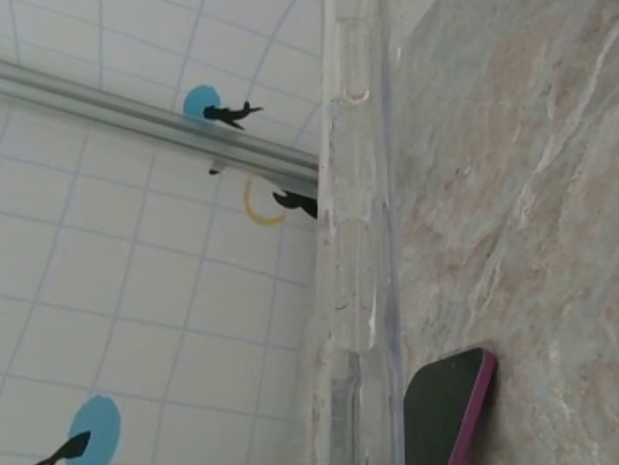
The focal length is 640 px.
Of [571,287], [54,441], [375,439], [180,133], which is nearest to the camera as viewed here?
[375,439]

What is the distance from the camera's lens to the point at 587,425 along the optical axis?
0.246 meters

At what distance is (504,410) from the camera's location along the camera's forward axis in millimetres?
303

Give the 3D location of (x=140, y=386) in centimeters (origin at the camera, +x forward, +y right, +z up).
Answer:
(69.7, -18.5, -16.9)

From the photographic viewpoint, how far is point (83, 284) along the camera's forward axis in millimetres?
721

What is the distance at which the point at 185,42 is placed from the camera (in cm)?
68.8

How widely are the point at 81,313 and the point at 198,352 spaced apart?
13.4 centimetres

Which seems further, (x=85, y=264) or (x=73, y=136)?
(x=73, y=136)

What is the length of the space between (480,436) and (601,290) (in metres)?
0.106

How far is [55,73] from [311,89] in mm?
301

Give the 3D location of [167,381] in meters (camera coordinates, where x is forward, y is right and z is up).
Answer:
(0.708, -0.157, -0.167)

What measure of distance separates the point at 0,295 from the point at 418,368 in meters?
0.500

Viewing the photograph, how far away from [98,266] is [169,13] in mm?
287

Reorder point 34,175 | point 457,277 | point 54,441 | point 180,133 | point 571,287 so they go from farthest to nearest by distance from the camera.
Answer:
point 180,133, point 34,175, point 54,441, point 457,277, point 571,287

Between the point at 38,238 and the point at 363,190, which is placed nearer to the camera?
the point at 363,190

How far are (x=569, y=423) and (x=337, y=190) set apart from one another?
0.208 metres

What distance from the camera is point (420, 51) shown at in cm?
56.5

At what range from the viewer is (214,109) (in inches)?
31.06

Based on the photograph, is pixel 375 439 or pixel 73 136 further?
pixel 73 136

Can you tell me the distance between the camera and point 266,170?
833 millimetres

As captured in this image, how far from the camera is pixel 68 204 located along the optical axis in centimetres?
74.9

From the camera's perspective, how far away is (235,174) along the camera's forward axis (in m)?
0.836

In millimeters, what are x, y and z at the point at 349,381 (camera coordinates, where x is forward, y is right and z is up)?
(86, 6, -21)
